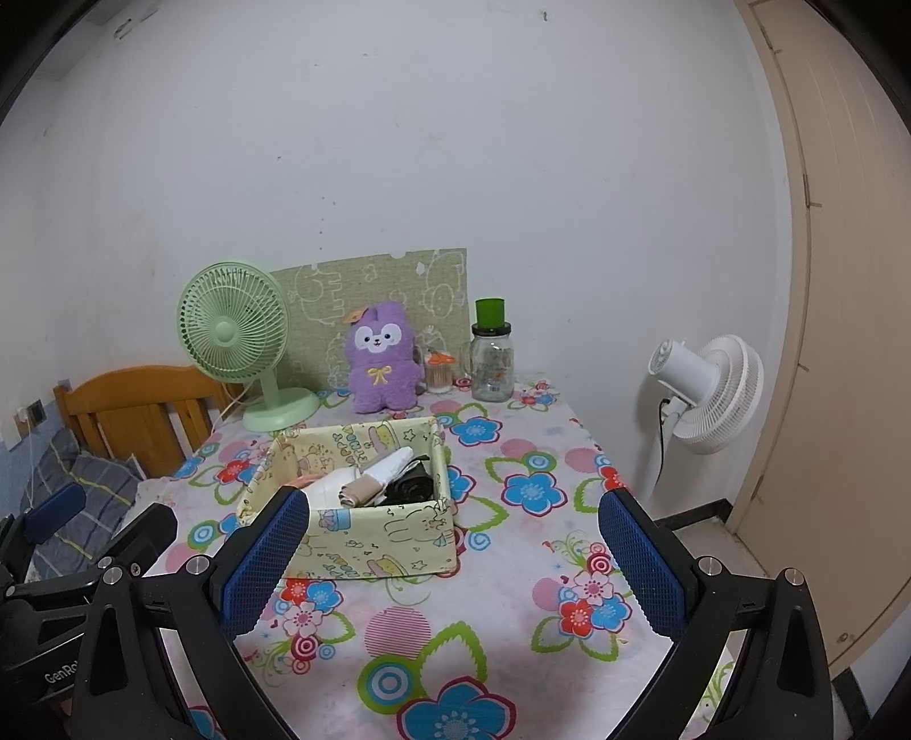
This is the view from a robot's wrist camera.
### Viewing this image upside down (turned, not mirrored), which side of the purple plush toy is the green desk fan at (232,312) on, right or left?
right

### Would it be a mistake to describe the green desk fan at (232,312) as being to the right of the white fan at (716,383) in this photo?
yes

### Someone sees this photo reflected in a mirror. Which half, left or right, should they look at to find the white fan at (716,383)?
left

